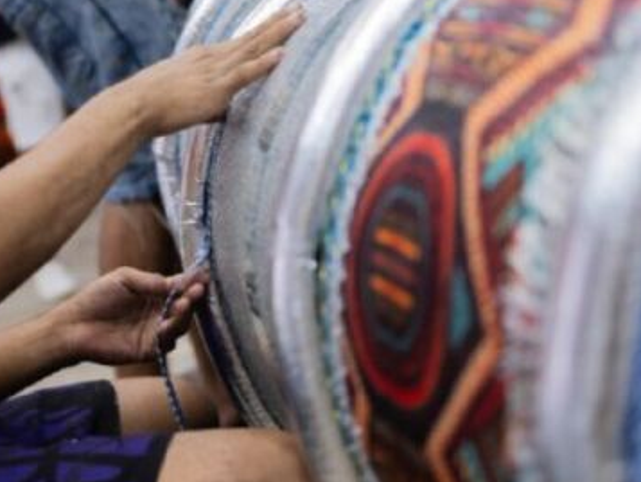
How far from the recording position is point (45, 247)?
1334mm

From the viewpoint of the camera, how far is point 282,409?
4.90 feet

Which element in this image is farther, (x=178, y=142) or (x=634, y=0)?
(x=178, y=142)

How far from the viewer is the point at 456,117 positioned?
1.01 meters

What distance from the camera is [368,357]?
1074 millimetres

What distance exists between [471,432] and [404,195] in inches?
6.8

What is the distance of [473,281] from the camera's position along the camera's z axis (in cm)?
96

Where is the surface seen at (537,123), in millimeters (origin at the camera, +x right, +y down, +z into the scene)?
(135, -74, 939)

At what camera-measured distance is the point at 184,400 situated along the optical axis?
192 cm

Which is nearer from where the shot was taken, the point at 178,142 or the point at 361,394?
the point at 361,394

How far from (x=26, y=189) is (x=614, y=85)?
62 cm

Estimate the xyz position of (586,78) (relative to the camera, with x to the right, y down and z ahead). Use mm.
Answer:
(162, -99, 920)

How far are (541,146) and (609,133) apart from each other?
0.07 meters

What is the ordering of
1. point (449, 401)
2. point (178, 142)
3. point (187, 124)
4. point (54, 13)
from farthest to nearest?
1. point (54, 13)
2. point (178, 142)
3. point (187, 124)
4. point (449, 401)

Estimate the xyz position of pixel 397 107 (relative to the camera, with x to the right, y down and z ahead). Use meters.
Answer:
(0.06, -0.10, 1.09)

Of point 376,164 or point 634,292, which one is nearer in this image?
point 634,292

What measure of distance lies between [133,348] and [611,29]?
0.91 meters

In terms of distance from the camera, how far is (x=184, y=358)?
2.92 m

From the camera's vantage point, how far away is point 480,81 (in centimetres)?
101

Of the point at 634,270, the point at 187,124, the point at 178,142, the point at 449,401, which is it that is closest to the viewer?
the point at 634,270

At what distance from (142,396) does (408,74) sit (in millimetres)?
910

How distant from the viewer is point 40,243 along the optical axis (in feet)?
4.37

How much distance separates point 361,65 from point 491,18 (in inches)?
5.2
